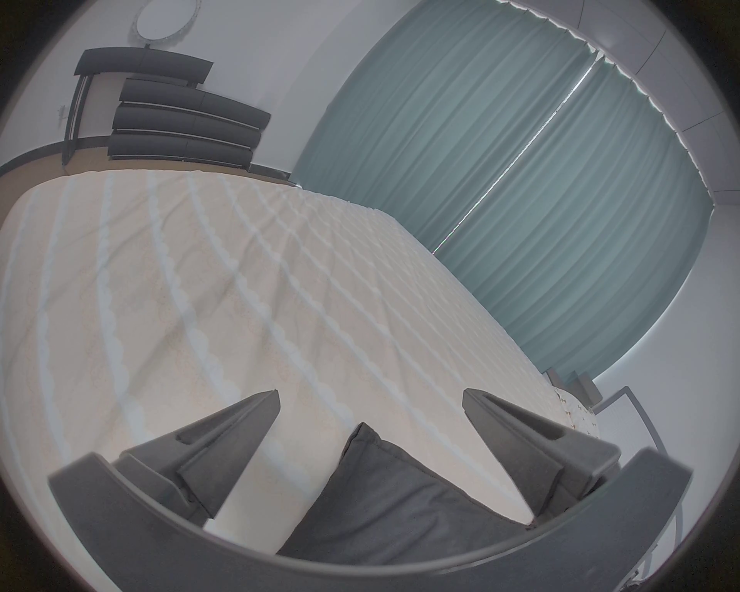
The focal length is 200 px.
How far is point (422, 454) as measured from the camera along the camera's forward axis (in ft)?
0.65

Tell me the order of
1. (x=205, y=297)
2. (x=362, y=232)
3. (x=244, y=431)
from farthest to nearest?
1. (x=362, y=232)
2. (x=205, y=297)
3. (x=244, y=431)

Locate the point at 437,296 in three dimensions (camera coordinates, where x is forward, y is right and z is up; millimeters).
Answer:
(625, 220, -2)

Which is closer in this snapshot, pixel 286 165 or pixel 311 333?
pixel 311 333

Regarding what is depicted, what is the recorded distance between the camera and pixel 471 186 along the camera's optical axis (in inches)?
46.19

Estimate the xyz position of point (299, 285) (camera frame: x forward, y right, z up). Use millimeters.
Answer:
(281, -101, 15)

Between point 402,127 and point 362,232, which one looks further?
point 402,127

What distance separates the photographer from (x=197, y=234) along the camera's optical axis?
21.7cm

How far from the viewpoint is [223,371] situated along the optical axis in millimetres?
145

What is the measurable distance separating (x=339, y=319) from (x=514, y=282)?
139.6cm

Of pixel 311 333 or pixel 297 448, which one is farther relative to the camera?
pixel 311 333

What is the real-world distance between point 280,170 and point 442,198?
1597 mm

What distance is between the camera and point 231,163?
4.171 ft

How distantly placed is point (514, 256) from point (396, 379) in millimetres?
1356

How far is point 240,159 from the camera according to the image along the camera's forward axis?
1.31 meters

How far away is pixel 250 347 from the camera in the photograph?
176 mm

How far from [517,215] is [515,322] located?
754 mm

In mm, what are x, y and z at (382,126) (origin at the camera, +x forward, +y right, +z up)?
(1322, 111, 1382)

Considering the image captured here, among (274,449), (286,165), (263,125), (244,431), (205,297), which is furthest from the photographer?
(286,165)

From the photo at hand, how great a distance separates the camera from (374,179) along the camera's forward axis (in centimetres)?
149.3

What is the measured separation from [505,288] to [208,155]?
2399 mm

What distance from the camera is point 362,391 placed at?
0.729 feet

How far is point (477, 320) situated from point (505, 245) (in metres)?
0.77
